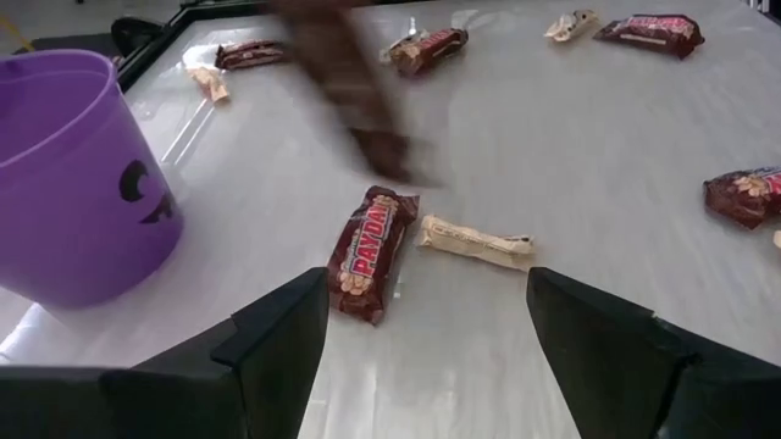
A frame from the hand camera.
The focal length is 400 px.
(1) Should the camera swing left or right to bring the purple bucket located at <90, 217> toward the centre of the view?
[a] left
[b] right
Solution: a
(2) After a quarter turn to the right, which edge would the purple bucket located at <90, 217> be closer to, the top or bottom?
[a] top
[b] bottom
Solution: a
